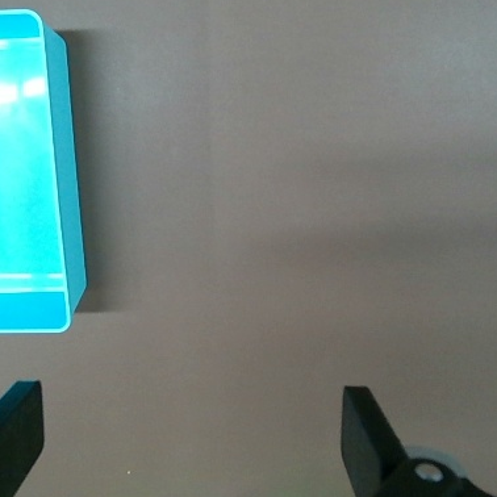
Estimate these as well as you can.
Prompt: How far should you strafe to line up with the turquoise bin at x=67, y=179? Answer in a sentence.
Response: The side offset from the fingertips to the turquoise bin at x=67, y=179 works out to 16.3 centimetres left.

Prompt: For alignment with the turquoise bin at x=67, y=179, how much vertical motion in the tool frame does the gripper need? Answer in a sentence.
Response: Seen from the wrist camera, the turquoise bin at x=67, y=179 sits off the gripper axis vertically, at 7.5 centimetres up.

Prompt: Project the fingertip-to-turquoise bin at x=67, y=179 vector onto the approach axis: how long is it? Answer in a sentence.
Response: Ignoring sideways offset, the turquoise bin at x=67, y=179 is ahead of the fingertips along the tool axis by 40.3 centimetres.

